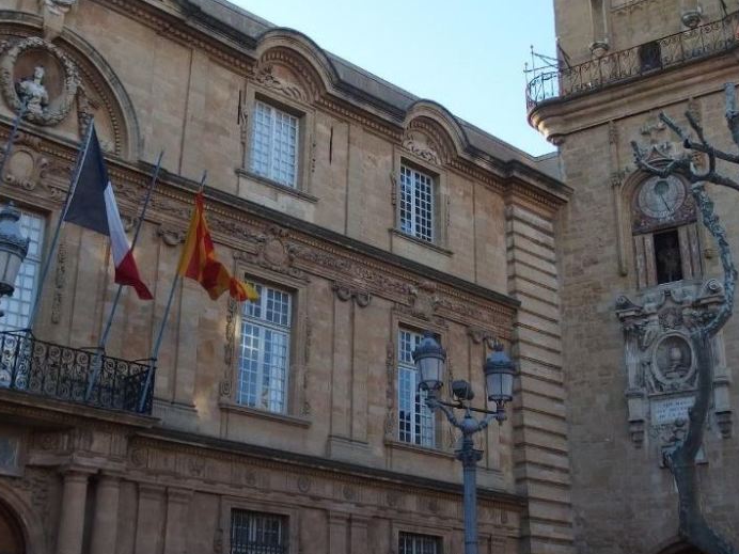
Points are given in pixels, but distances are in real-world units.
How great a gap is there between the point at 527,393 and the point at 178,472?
751 centimetres

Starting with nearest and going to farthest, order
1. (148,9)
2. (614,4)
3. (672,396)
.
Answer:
(148,9) < (672,396) < (614,4)

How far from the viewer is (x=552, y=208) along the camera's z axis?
20.8 metres

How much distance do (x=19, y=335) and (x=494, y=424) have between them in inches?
355

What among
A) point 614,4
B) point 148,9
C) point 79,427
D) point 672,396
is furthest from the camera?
point 614,4

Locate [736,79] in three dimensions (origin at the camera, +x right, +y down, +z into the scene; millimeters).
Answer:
(6677, -3601, 19345)

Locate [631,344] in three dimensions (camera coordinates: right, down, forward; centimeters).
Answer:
(471, 121, 1896)

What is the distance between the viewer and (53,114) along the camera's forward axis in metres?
13.4

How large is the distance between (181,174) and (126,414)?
389 cm

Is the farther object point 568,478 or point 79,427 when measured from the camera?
point 568,478

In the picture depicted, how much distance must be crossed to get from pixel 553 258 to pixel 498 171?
214 centimetres

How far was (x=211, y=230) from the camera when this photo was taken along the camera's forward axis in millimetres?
14718

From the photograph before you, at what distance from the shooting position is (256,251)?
15.2 m

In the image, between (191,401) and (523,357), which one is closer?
(191,401)

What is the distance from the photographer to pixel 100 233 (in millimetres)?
12036

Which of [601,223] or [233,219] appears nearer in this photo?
[233,219]

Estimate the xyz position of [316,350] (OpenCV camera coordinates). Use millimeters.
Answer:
(-792, 1100, 15544)

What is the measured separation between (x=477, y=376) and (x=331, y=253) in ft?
12.3

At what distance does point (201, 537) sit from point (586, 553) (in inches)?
312

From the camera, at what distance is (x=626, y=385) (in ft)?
61.5

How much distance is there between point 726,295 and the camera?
1239 centimetres

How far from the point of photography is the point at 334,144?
17.1 meters

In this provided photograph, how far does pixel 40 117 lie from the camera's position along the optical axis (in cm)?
1319
